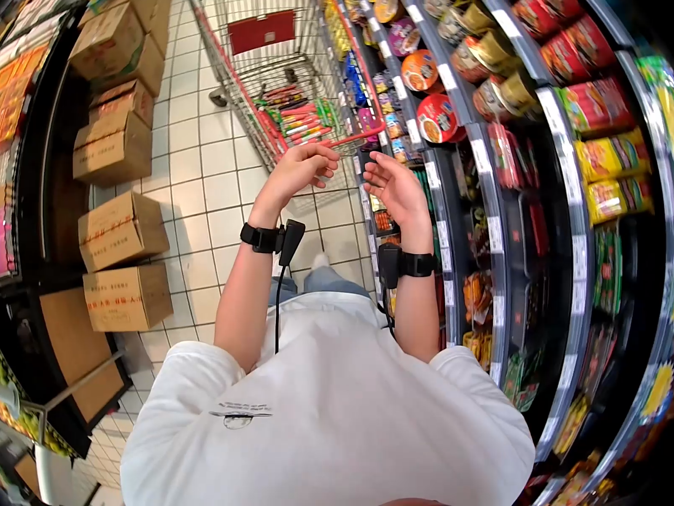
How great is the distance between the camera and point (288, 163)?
14.28 inches

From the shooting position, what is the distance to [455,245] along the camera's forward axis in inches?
33.81

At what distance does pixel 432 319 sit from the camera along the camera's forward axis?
1.257 feet

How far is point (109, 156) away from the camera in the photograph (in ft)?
2.68

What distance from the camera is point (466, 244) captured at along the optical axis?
2.866 feet

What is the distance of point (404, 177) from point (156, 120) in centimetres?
162.5

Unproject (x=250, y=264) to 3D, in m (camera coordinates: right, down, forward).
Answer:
(-0.121, 0.016, 0.353)

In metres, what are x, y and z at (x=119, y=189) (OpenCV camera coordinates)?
(-1.306, -0.387, 1.136)

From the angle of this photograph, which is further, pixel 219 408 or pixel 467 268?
pixel 467 268

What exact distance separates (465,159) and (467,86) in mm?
299

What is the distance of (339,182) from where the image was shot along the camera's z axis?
1.46m

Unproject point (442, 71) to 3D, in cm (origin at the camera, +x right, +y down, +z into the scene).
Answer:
(34.2, -56.1, 61.9)

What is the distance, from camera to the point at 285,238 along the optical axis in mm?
386

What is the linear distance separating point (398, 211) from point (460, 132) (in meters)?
0.60

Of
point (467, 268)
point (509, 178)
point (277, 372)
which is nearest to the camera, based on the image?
point (277, 372)

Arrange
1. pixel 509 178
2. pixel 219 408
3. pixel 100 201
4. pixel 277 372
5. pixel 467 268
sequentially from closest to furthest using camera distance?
1. pixel 219 408
2. pixel 277 372
3. pixel 509 178
4. pixel 467 268
5. pixel 100 201

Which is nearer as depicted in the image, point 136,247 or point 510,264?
point 510,264

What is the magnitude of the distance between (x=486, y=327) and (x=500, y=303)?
29.0 cm

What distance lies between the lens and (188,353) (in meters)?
0.27

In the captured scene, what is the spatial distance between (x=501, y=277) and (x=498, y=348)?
0.23 meters

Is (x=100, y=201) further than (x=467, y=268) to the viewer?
Yes

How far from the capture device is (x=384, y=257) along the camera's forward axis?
1.285ft

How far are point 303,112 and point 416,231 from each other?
79.4 centimetres
